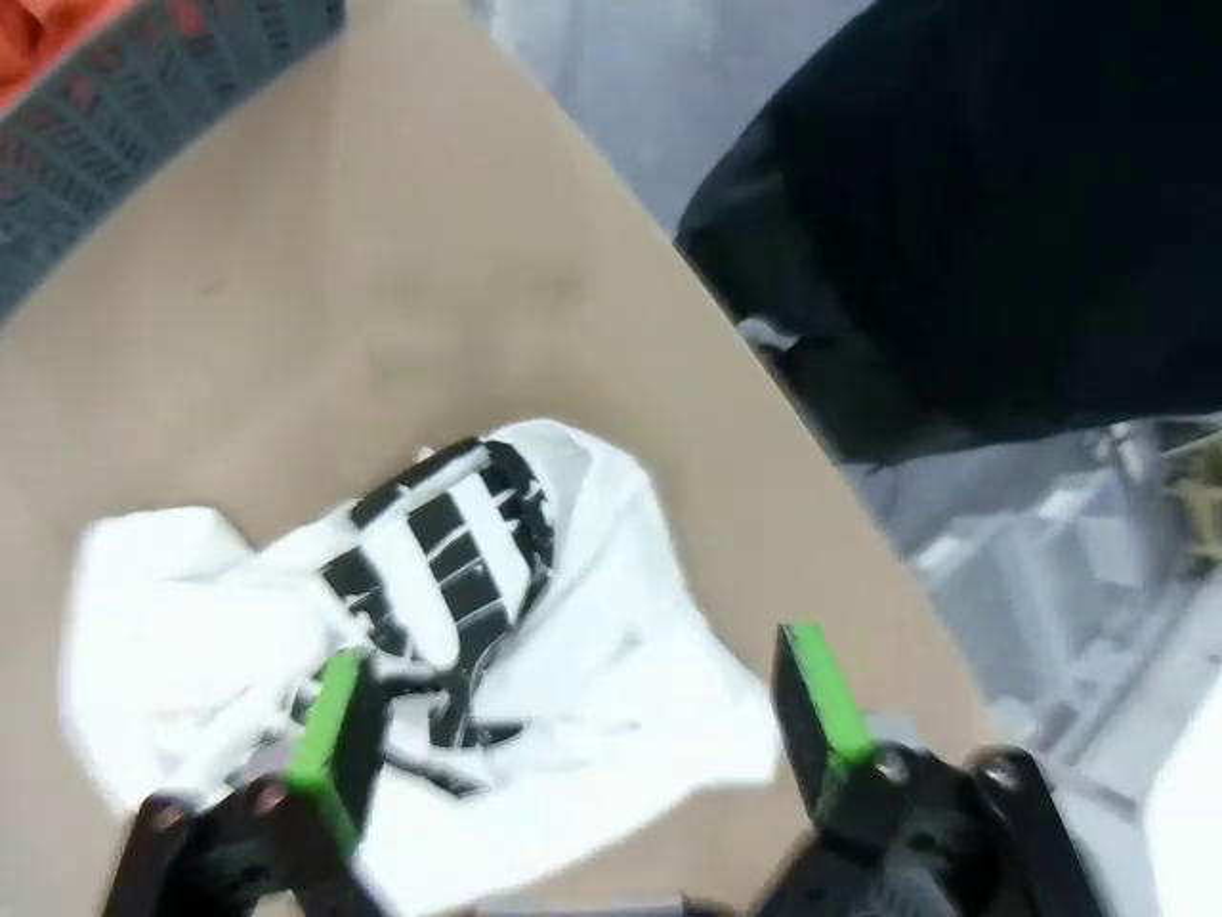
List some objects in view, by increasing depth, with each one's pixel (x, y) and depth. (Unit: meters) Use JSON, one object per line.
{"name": "gray plastic basket", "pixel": [128, 98], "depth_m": 0.211}
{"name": "white t-shirt", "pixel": [550, 658], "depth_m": 0.269}

